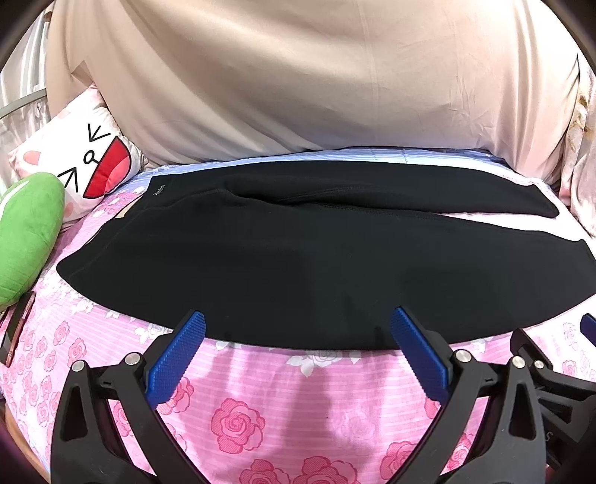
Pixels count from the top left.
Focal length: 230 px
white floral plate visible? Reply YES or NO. NO
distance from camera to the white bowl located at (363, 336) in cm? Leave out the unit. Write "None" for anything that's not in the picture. None
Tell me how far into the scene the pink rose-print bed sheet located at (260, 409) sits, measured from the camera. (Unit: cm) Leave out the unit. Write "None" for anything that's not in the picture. 11.5
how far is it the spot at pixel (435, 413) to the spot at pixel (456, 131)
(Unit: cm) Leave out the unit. 48.5
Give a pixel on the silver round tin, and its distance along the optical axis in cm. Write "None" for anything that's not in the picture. None
